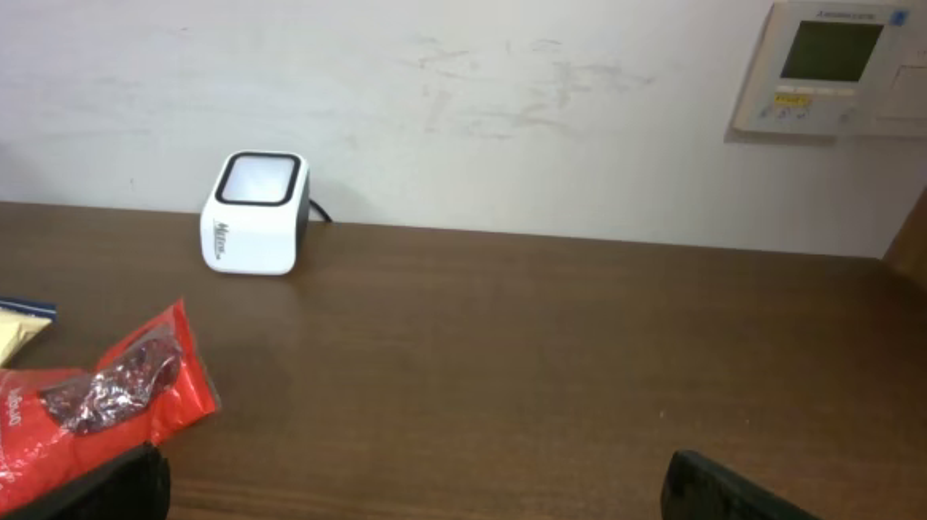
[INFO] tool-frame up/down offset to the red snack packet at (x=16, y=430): 11.1 centimetres down
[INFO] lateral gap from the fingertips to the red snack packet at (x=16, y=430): 21.1 centimetres to the left
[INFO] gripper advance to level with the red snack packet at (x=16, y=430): 14.0 centimetres
